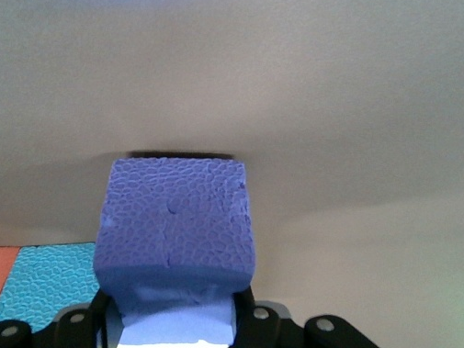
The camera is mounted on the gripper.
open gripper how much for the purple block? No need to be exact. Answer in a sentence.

Measured across, the purple block comes to 0.06m.

